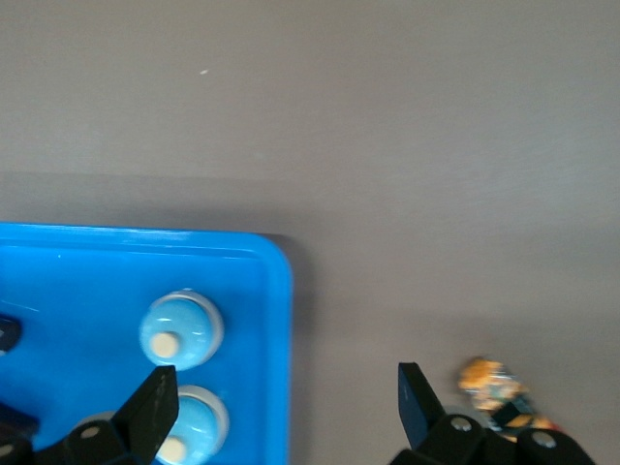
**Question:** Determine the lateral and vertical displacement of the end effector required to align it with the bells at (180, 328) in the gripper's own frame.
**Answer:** left by 3.6 in, down by 1.1 in

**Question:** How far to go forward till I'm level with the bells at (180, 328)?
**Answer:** 4.9 in

